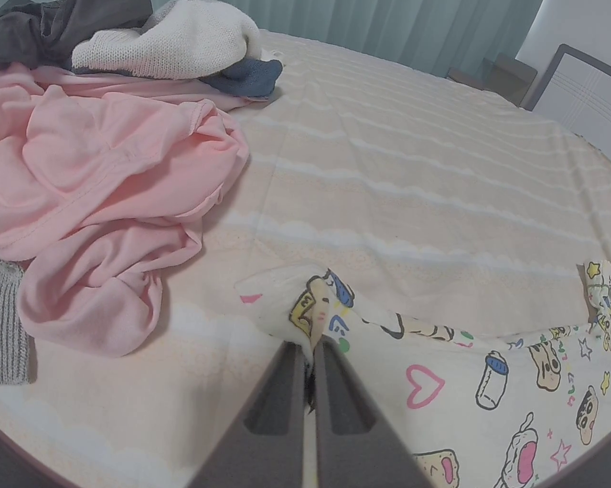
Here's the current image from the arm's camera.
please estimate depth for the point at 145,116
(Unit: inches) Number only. 5.5
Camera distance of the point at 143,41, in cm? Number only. 12.7
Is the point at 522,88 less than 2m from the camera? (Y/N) Y
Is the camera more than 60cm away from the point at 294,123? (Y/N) N
